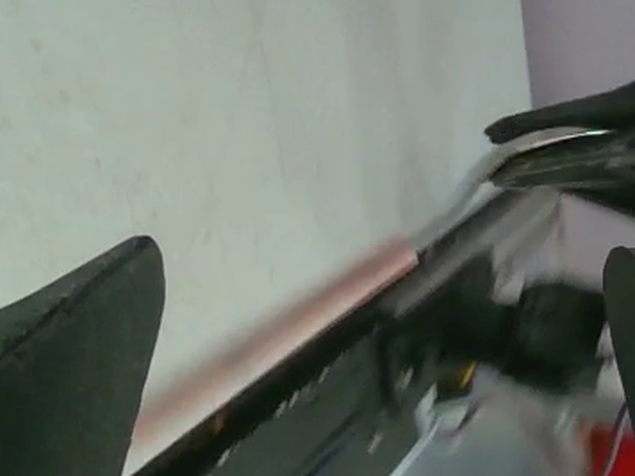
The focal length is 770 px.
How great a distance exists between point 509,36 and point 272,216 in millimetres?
415

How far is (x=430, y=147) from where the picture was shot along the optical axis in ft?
2.134

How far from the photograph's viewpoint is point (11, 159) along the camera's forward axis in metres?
0.348

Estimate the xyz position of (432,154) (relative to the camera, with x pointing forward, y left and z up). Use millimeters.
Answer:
(655, -101, 73)

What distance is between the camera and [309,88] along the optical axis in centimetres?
51.4

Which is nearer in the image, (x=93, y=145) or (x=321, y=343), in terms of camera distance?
(x=93, y=145)

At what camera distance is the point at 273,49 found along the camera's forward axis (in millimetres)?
482

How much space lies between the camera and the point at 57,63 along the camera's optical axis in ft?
1.188

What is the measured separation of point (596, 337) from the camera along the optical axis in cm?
56.5

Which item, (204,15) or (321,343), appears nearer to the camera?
(204,15)

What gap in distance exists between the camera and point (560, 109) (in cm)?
24.1

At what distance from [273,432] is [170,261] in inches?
5.67

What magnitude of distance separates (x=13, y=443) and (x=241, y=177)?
377 millimetres

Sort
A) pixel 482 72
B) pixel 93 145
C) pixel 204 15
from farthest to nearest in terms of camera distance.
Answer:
1. pixel 482 72
2. pixel 204 15
3. pixel 93 145

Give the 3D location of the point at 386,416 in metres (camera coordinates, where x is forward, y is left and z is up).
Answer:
(0.605, -0.055, -0.137)

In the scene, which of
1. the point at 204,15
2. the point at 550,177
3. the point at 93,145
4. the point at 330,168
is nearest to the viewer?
the point at 550,177

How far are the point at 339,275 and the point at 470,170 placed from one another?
222mm

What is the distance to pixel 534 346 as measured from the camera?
1.892 feet

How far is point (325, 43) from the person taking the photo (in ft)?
1.723

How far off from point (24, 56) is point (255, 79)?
0.154 metres

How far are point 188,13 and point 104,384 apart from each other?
33.7cm

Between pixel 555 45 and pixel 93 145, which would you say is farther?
pixel 555 45

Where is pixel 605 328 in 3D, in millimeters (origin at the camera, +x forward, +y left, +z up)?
(566, -218, -68)
